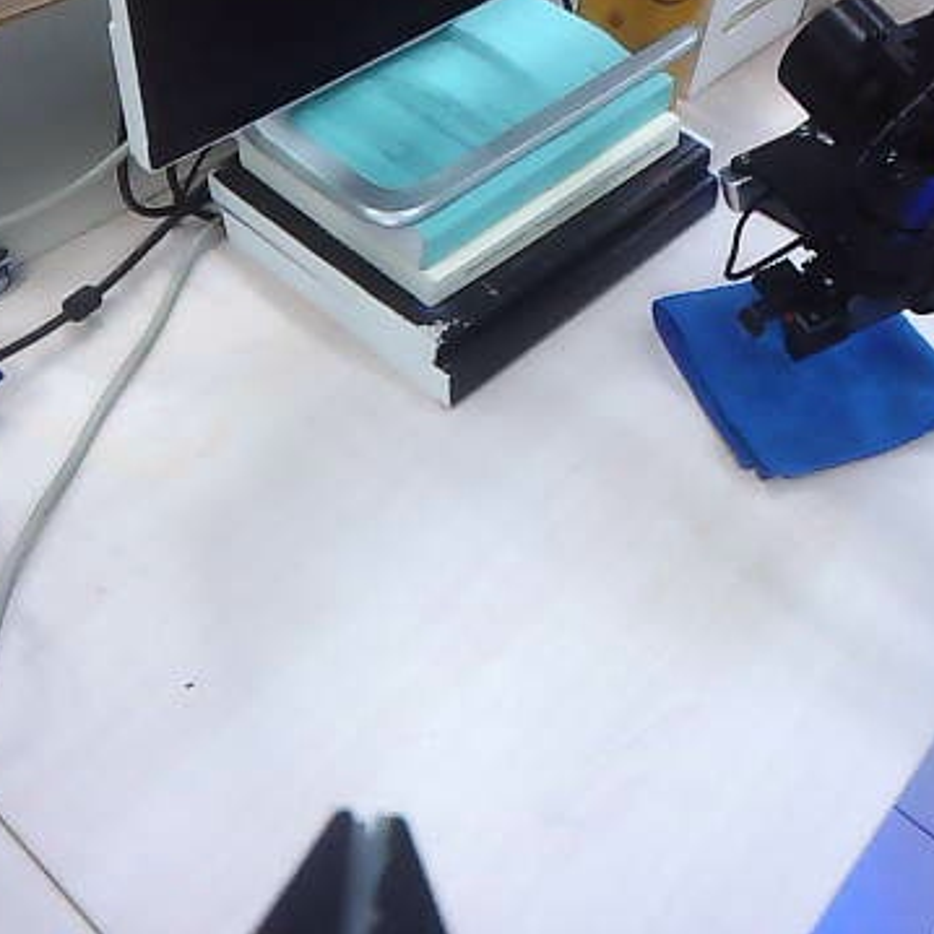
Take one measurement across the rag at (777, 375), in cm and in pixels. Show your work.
Actual size ≈ 16.1 cm
Opposite edges: (695, 396), (925, 338)
Size in pixels = √((925 - 695)² + (396 - 338)²) = 237 px
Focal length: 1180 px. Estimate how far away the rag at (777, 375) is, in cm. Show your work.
Distance = focal length × actual size / size in pixels = 1180 × 16.1 / 237 = 80.2 cm
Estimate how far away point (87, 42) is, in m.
0.716
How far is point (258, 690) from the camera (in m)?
0.590
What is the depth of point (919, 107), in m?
0.554
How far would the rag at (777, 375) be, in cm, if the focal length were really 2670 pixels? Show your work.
Distance = focal length × actual size / size in pixels = 2670 × 16.1 / 237 = 181.4 cm
